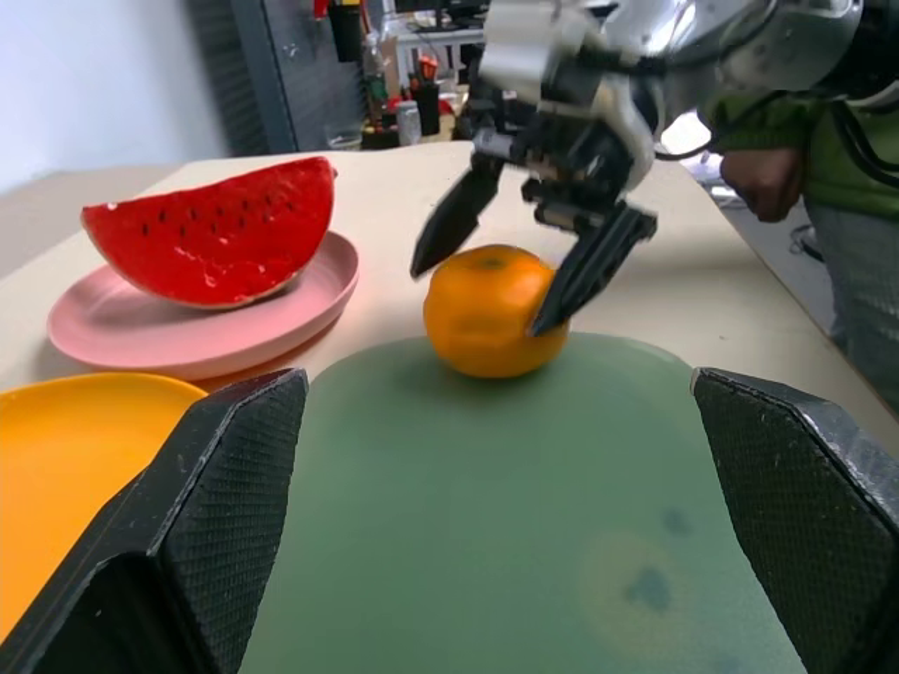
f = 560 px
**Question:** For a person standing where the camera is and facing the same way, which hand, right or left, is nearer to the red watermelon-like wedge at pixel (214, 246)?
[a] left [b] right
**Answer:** a

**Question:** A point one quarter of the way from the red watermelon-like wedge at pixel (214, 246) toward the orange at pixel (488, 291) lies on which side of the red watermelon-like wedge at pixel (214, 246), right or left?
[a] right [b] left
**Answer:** a

